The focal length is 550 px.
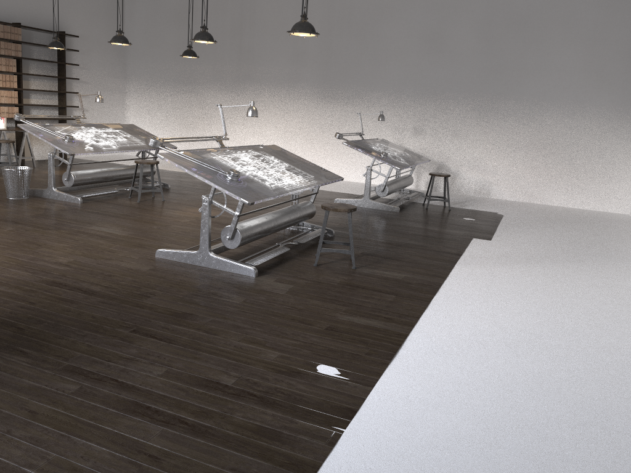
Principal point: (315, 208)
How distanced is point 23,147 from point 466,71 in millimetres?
7739

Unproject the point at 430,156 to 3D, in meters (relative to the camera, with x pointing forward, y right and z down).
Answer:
(9.98, 2.10, -0.94)

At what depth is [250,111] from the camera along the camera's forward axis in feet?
17.1

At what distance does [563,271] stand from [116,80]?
409 inches

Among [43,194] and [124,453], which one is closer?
[124,453]

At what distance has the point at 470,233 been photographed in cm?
657

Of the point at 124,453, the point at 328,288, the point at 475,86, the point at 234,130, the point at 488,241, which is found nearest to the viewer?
the point at 124,453

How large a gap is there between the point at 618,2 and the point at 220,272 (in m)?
7.81

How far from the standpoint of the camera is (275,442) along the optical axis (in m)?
2.23

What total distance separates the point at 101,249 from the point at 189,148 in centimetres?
746

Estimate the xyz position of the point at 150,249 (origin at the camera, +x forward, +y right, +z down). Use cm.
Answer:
(491, -148, 38)

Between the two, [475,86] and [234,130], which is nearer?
[475,86]

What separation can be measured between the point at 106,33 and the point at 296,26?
8297mm

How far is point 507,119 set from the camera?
9382 millimetres

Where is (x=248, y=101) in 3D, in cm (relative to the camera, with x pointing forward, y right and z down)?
(1128, -139, -219)

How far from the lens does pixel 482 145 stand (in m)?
9.59

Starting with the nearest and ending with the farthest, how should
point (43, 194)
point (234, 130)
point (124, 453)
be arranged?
point (124, 453), point (43, 194), point (234, 130)

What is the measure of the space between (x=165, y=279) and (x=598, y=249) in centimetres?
480

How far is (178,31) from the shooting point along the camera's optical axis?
11.7m

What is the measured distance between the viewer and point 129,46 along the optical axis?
1226cm

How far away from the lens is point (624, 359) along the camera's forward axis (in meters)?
3.25

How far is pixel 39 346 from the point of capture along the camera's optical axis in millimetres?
2913

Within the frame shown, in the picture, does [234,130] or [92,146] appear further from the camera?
[234,130]
